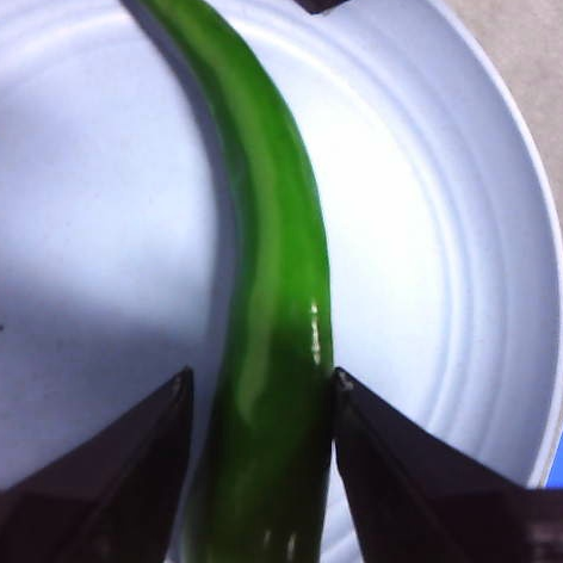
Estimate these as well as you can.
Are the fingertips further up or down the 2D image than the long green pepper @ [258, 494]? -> up
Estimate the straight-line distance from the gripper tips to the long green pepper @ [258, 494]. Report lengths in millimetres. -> 26
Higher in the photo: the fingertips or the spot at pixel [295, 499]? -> the fingertips
